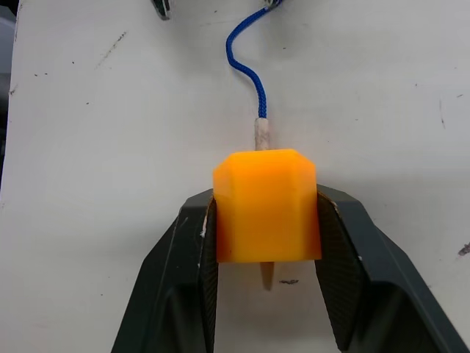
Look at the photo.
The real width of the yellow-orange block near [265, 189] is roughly 29 mm.
